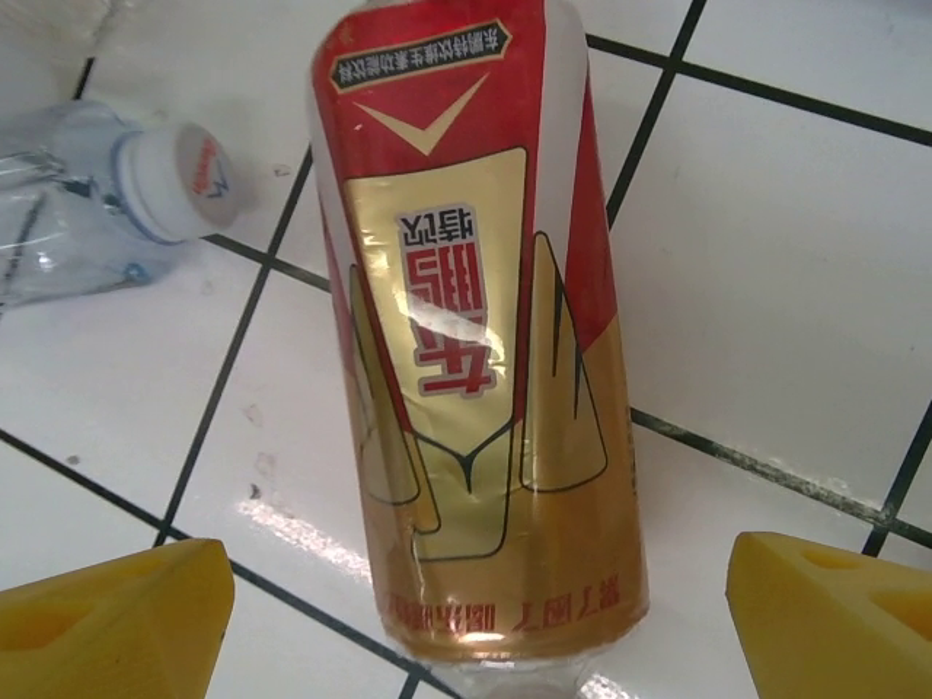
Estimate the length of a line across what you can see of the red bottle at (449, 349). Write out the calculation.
Actual span ≈ 6.0 cm
Opposite edges: (344, 362), (619, 330)
Span in pixels = √((619 − 344)² + (362 − 330)²) = 277 px
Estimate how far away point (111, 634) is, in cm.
6.5
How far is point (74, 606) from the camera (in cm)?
7.0
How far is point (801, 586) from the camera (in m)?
0.073
